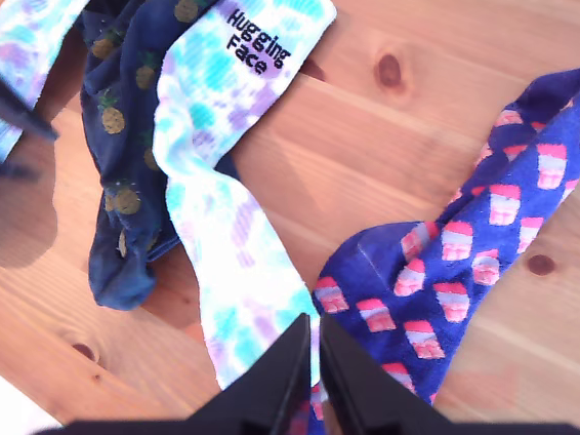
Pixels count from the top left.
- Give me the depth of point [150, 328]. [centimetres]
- 29 centimetres
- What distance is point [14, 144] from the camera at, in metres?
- 0.36 metres
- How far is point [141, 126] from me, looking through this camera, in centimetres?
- 30 centimetres
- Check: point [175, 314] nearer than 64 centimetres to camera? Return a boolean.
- true
